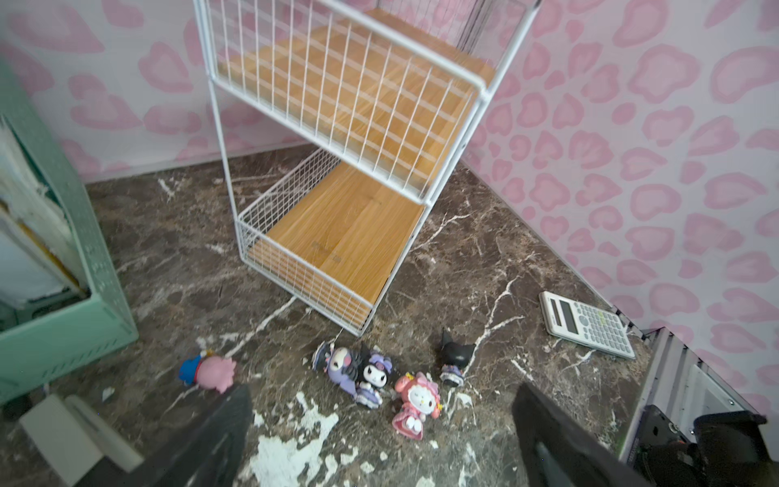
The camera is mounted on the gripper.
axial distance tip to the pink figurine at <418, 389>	15cm.
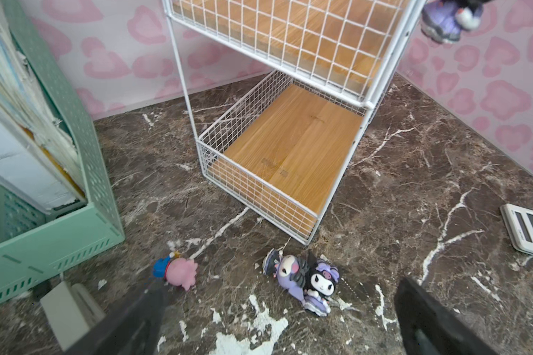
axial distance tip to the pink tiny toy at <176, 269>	13cm.
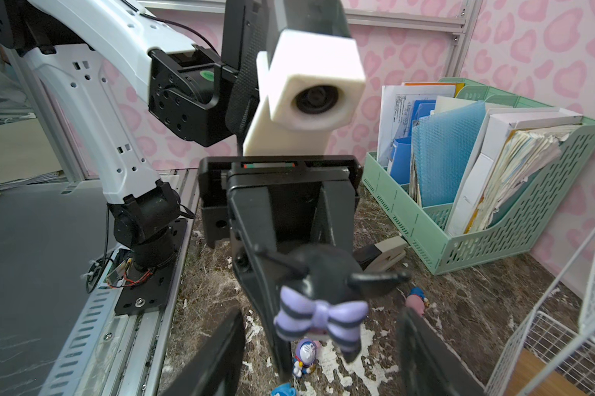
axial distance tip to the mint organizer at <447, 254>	30cm.
